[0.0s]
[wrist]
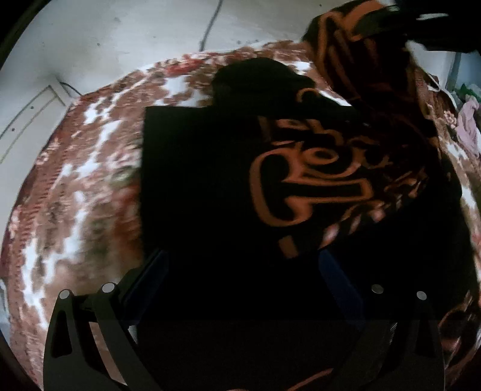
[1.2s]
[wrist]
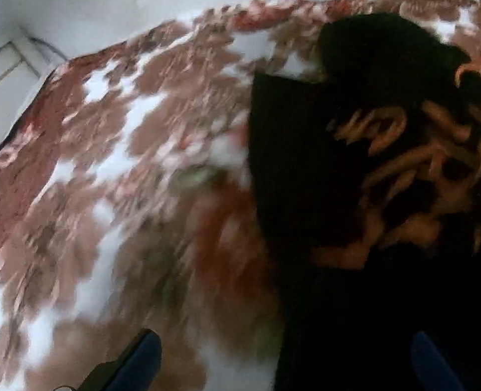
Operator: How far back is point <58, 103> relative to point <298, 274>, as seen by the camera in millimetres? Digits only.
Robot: 423
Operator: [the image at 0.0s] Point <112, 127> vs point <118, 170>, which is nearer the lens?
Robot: point <118, 170>
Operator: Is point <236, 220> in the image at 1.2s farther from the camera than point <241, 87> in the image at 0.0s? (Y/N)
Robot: N
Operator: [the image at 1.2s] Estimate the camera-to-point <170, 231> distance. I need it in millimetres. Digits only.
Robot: 272
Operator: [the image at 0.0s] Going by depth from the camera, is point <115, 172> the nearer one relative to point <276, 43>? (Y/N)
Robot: Y
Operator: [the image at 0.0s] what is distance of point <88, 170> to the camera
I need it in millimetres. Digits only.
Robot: 281
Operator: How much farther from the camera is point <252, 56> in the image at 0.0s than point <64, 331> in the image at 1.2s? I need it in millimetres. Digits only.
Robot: 260
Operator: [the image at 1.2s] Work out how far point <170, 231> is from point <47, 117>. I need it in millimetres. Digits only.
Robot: 530
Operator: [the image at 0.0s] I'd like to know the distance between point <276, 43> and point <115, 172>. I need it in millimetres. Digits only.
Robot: 656
